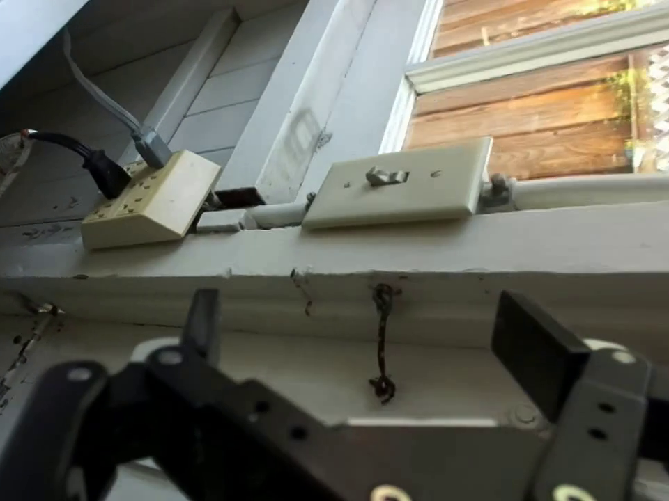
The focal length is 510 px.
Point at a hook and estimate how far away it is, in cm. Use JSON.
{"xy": [382, 342], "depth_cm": 30.4}
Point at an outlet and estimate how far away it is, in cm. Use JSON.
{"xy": [151, 202], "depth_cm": 40.4}
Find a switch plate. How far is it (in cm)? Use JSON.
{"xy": [398, 184], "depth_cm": 31.9}
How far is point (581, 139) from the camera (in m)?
0.361
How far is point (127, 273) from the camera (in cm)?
42.0
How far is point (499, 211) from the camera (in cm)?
29.2
